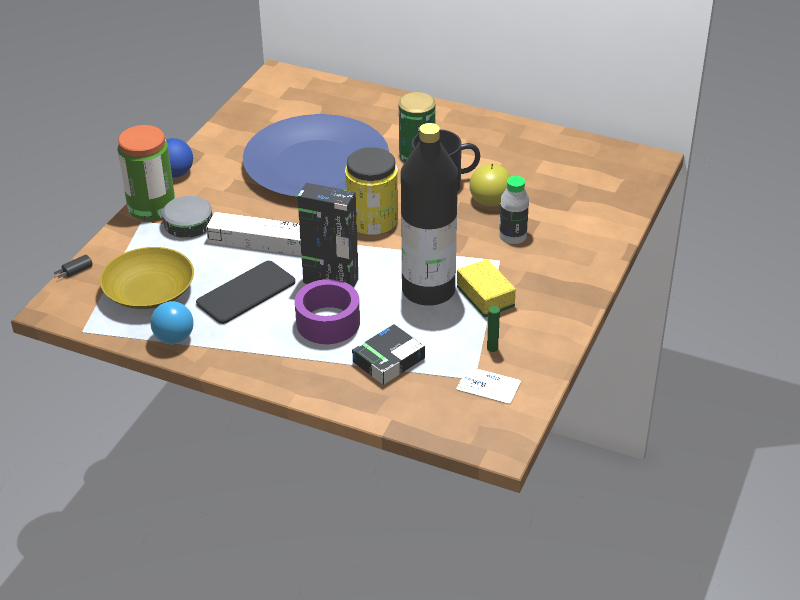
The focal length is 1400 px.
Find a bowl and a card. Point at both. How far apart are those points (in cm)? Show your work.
Bowl: pixel (147, 277), depth: about 230.9 cm
Card: pixel (488, 385), depth: about 211.1 cm
Offset in the image plane: about 57.6 cm
Depth offset = 230.9 - 211.1 = 19.8 cm
Distance = sqrt(offset in the image plane^2 + depth offset^2) = sqrt(57.6^2 + 19.8^2) = 60.9 cm
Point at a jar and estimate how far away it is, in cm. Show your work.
Position in the image: (145, 171)
Opposite edges: (139, 126), (154, 219)
Size in pixels = sqrt((154 - 139)^2 + (219 - 126)^2) = 94 px
Actual size: about 16.2 cm
Depth = focal length * actual size / size in pixels = 1400 * 16.2 / 94 = 241.3 cm
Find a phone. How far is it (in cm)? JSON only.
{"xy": [245, 292], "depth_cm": 227.1}
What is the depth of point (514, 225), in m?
2.35
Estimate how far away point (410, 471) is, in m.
3.08
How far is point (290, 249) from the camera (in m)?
2.35
